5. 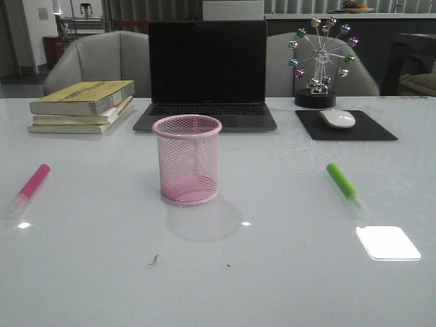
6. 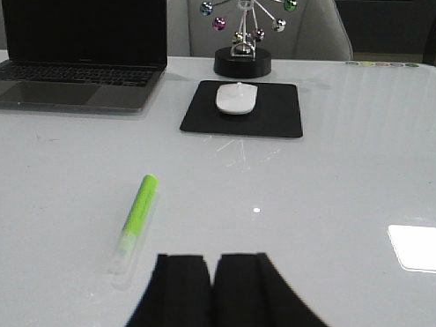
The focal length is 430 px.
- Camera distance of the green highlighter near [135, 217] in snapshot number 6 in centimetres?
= 38.9
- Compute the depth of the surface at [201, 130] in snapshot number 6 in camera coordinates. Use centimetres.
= 57.7
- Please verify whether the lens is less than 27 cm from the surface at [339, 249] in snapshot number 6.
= No.
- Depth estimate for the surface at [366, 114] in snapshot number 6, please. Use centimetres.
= 64.0
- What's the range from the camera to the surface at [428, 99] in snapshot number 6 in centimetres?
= 69.5
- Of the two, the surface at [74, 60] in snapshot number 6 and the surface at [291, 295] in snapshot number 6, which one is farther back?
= surface at [74, 60] in snapshot number 6
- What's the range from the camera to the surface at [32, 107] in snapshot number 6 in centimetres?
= 63.3
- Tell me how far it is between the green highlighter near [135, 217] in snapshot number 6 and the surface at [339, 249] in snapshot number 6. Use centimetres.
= 18.2
